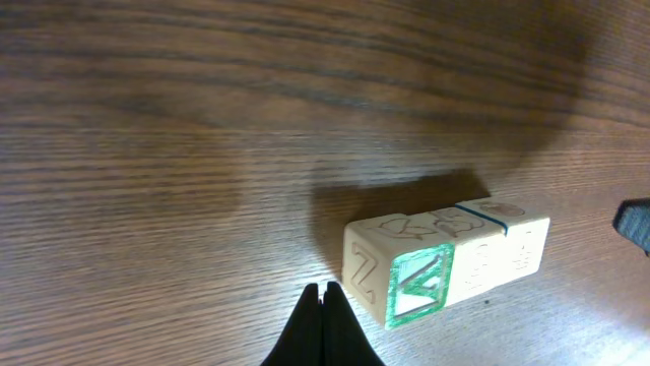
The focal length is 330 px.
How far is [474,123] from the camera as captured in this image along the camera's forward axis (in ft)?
0.516

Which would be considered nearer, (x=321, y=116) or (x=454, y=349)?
(x=321, y=116)

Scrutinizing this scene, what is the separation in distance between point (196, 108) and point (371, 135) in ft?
0.215

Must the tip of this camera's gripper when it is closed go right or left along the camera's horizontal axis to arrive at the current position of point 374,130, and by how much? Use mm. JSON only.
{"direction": "right", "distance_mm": 20}

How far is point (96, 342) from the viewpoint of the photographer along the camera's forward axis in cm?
10.2

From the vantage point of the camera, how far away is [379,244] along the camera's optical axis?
0.118 m

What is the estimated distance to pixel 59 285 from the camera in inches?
3.70

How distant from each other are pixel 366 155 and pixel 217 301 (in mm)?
78

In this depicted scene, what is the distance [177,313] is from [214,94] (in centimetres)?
7.5

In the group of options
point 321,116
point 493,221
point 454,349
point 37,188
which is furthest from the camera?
point 454,349

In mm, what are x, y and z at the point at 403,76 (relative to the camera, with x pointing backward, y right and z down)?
(-132, 31, -43)

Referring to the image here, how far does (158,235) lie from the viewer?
0.340ft

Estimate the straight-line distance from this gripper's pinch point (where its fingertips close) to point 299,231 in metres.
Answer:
0.036

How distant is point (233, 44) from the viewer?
3.96 inches

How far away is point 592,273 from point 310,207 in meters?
0.266

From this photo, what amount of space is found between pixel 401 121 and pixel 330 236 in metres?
0.056

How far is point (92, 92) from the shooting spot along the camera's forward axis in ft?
0.287

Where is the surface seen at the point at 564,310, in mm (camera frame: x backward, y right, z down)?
(-254, 185, 99)

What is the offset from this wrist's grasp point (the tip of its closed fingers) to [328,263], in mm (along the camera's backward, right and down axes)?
(-41, 2, 0)

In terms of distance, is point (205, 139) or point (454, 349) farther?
point (454, 349)

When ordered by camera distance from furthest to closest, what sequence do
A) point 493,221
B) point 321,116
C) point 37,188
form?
point 493,221
point 321,116
point 37,188

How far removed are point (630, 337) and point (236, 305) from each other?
43.2 centimetres

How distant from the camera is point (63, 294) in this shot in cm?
9.5

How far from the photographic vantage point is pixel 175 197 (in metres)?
0.103

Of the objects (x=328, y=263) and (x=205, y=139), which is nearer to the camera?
(x=205, y=139)

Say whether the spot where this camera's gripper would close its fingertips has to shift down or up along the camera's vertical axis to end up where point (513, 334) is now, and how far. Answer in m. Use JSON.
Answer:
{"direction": "down", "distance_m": 0.071}

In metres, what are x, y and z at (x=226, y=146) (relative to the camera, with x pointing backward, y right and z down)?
(-0.107, -0.032, -0.012)
